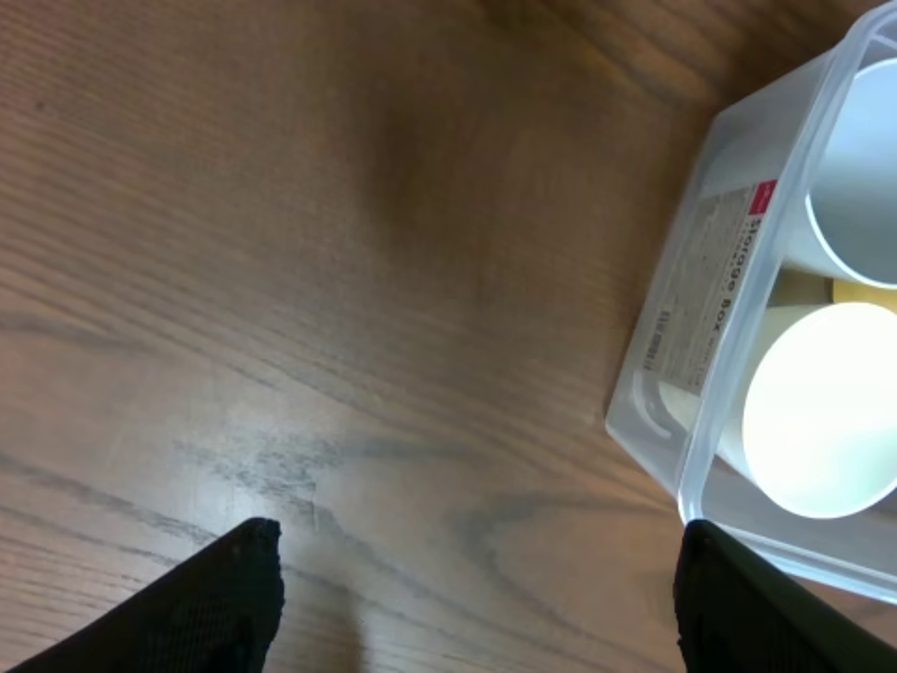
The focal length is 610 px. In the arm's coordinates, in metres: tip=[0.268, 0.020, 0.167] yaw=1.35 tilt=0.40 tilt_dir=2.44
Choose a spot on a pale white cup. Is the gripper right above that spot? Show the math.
Pale white cup: pixel (832, 408)
Spot straight below the gripper: (389, 375)
Error right in the picture: about 0.151 m
Error up in the picture: about -0.001 m
Picture right, in the arm's axes = (cos(yaw), sin(yaw)) = (cos(1.35), sin(1.35)) = (0.219, 0.976)
Picture up, in the arm's axes = (-sin(yaw), cos(yaw)) = (-0.976, 0.219)
Move = error right * picture right + error up * picture up = 0.151 * (0.219, 0.976) + (-0.001) * (-0.976, 0.219) = (0.034, 0.147) m
Target = tip + move = (0.268, 0.020) + (0.034, 0.147) = (0.302, 0.167) m
Distance to move = sqrt(0.034^2 + 0.147^2) = 0.151 m
Lined up (within 0.02 m)? 0.151 >= 0.02, so no
